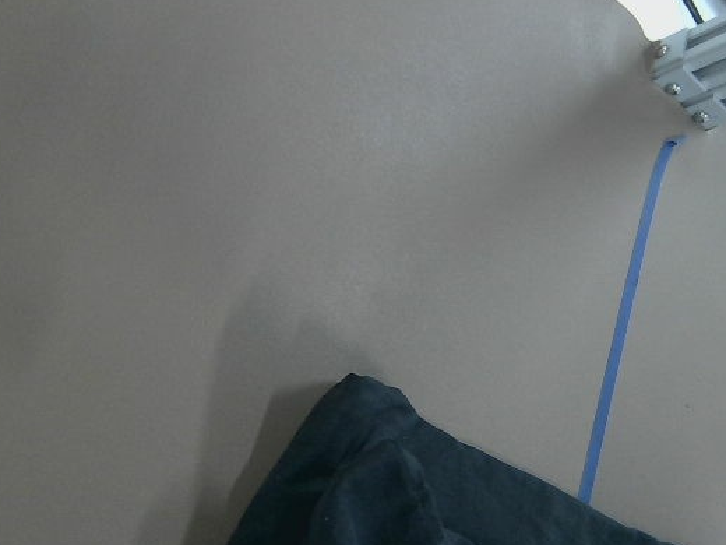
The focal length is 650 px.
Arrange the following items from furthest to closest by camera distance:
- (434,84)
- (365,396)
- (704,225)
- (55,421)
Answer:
(704,225) > (434,84) > (365,396) > (55,421)

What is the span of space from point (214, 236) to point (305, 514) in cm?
11.6

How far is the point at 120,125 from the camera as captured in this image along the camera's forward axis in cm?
25.4

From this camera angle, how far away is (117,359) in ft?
0.787

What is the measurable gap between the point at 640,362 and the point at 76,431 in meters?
0.309

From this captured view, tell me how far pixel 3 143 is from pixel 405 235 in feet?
0.555

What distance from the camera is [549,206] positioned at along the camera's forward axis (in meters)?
0.364

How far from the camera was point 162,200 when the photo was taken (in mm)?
257

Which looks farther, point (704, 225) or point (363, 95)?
point (704, 225)

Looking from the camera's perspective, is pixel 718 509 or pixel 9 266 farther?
pixel 718 509

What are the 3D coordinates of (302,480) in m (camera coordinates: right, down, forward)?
(-0.024, 0.083, 0.258)

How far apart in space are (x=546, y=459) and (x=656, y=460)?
0.090 metres

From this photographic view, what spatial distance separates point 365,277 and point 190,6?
136 millimetres

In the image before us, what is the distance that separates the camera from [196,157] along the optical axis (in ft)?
0.875

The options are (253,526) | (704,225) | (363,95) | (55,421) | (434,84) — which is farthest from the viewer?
(704,225)

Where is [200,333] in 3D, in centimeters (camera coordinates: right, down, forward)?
(-6.4, 2.4, 25.6)

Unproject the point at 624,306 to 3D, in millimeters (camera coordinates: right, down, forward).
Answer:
(157, 20, 384)

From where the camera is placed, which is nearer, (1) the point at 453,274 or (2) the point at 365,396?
(2) the point at 365,396

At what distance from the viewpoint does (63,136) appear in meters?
0.243

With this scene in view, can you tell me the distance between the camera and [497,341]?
13.05 inches

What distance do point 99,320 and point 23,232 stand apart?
0.131ft

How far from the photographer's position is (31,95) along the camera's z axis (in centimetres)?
23.9

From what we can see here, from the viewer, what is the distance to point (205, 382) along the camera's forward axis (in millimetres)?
254
